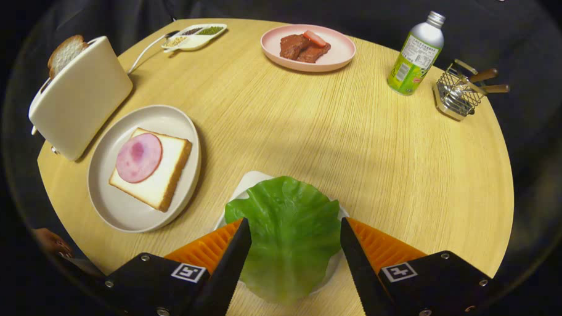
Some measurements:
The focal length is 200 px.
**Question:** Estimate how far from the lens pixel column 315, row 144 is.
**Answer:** 262 mm

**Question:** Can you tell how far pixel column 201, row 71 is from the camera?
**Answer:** 345 mm

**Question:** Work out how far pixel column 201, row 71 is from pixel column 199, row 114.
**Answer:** 133 mm

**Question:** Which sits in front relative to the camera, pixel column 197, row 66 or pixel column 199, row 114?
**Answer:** pixel column 199, row 114

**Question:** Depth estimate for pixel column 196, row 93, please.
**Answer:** 314 mm

